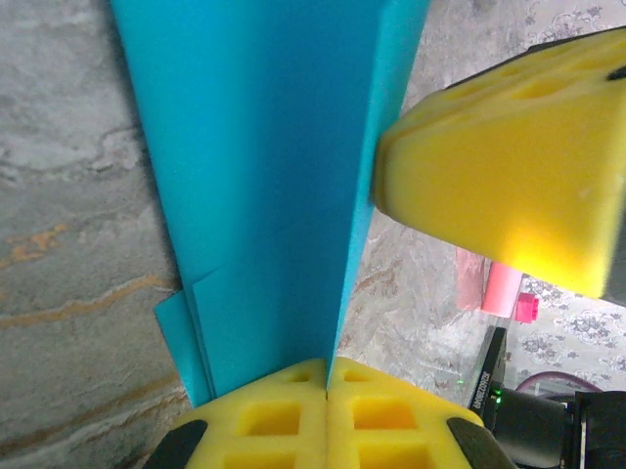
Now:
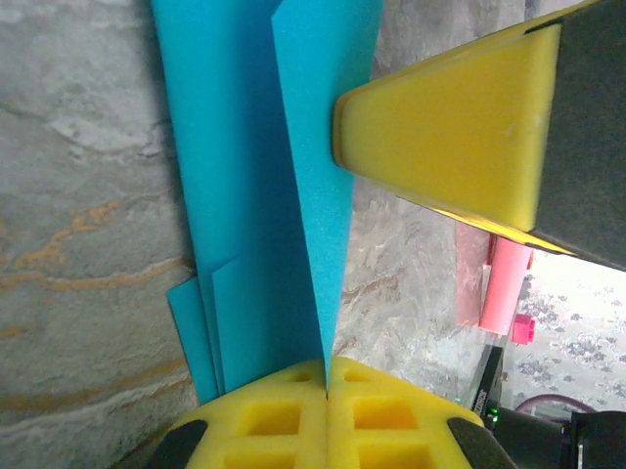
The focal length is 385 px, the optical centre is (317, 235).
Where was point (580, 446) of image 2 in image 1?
[583, 424]
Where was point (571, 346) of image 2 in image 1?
[575, 323]
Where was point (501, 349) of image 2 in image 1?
[504, 329]
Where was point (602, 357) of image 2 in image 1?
[606, 333]
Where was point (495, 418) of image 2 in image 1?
[498, 399]
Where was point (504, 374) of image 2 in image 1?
[507, 354]
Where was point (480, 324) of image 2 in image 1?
[482, 308]
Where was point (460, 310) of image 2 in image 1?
[461, 295]
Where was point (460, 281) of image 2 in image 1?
[460, 267]
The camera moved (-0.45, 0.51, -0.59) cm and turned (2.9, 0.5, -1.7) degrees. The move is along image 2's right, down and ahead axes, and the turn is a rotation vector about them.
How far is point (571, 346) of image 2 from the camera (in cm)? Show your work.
Same point in image 1: (575, 323)
Lens distortion: small
Corrected for the turn = (575, 323) rotated by (-2.9, -0.5, 1.7) degrees = (571, 351)
Disparity in y = 351 - 346 = 5 px, too small to triangulate
Depth ≈ 59.4 cm
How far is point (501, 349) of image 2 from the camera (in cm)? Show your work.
Same point in image 1: (504, 329)
Lens distortion: small
Corrected for the turn = (504, 329) rotated by (-2.9, -0.5, 1.7) degrees = (499, 355)
Disparity in y = 355 - 349 = 6 px, too small to triangulate
Depth ≈ 40.9 cm
